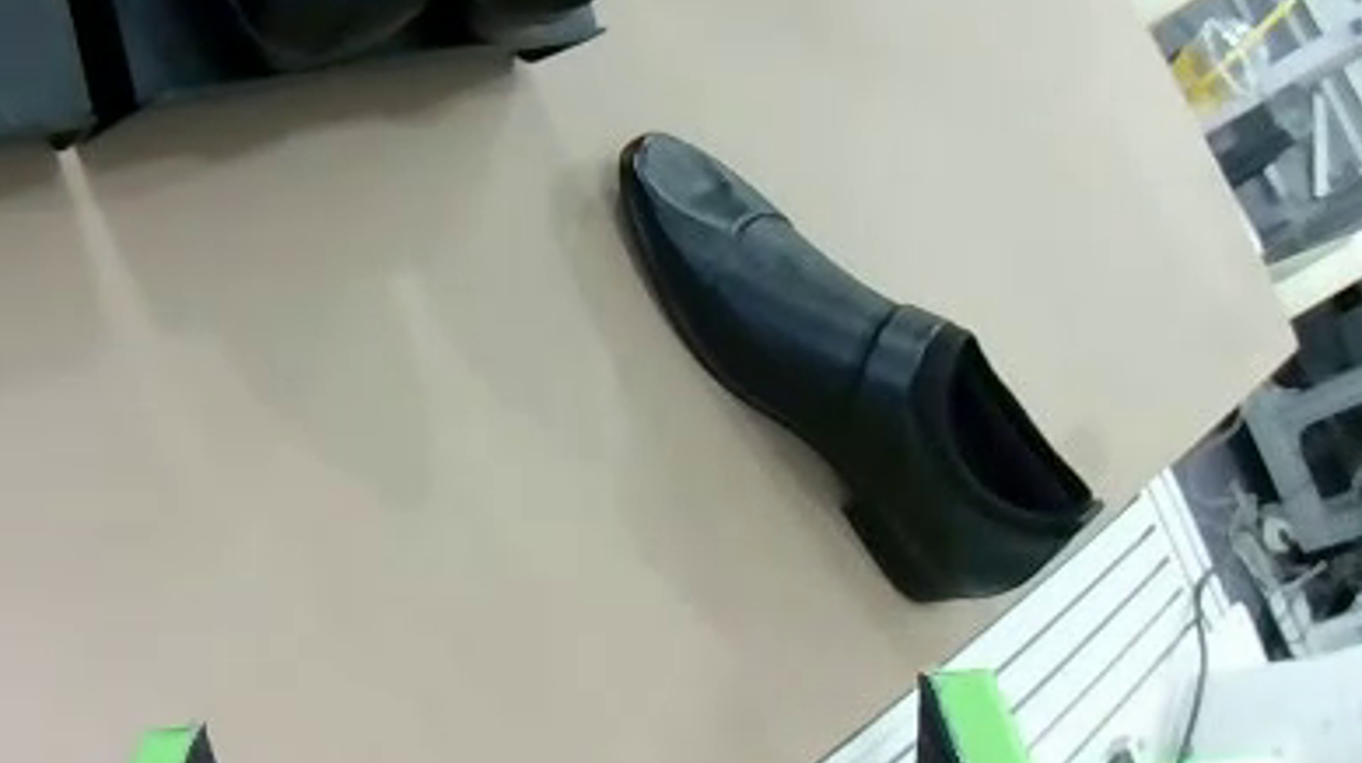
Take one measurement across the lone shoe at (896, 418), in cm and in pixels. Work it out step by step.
Real size: about 27.0 cm
Edges: (649, 135), (1034, 575)
Size in pixels = sqrt((1034 - 649)^2 + (575 - 135)^2) = 585 px
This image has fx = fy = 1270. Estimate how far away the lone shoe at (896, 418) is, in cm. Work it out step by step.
Depth = focal length * real size / size in pixels = 1270 * 27.0 / 585 = 58.6 cm
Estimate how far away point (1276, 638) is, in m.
2.391
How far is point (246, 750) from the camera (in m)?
0.417
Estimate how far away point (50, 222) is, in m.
0.440
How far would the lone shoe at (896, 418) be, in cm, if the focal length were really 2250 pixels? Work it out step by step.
Depth = focal length * real size / size in pixels = 2250 * 27.0 / 585 = 103.8 cm
